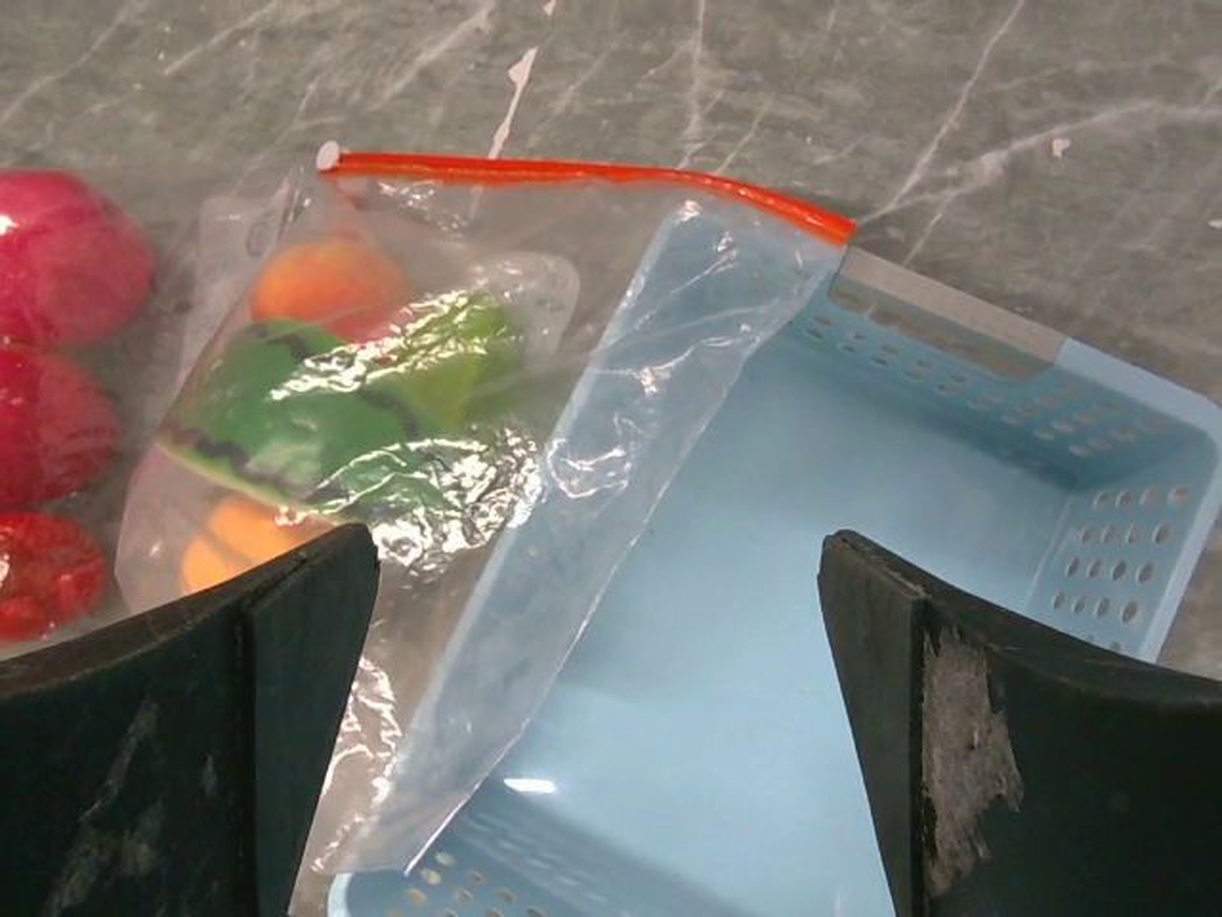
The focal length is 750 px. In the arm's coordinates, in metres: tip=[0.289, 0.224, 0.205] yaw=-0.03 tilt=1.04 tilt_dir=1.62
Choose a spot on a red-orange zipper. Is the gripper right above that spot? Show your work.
Red-orange zipper: pixel (833, 228)
Where the gripper would land: (671, 554)
Error right in the image ≈ 0.065 m
Error up in the image ≈ 0.117 m
Image right, in the arm's axes = (cos(yaw), sin(yaw)) = (cos(-0.03), sin(-0.03)) = (1.000, -0.030)
Image up, in the arm's axes = (-sin(yaw), cos(yaw)) = (0.030, 1.000)
Move = error right * image right + error up * image up = 0.065 * (1.000, -0.030) + 0.117 * (0.030, 1.000) = (0.069, 0.115) m
New position = tip + move = (0.289, 0.224) + (0.069, 0.115) = (0.358, 0.339) m
Distance to move = sqrt(0.069^2 + 0.115^2) = 0.134 m
Lined up (within 0.02 m)? 0.134 >= 0.02, so no
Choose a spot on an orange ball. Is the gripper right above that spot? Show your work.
Orange ball: pixel (312, 281)
Where the gripper would land: (671, 554)
Error right in the image ≈ -0.138 m
Error up in the image ≈ 0.105 m
Image right, in the arm's axes = (cos(yaw), sin(yaw)) = (cos(-0.03), sin(-0.03)) = (1.000, -0.030)
Image up, in the arm's axes = (-sin(yaw), cos(yaw)) = (0.030, 1.000)
Move = error right * image right + error up * image up = -0.138 * (1.000, -0.030) + 0.105 * (0.030, 1.000) = (-0.135, 0.109) m
New position = tip + move = (0.289, 0.224) + (-0.135, 0.109) = (0.154, 0.333) m
Distance to move = sqrt((-0.135)^2 + 0.109^2) = 0.174 m
Lined up (within 0.02 m)? 0.174 >= 0.02, so no
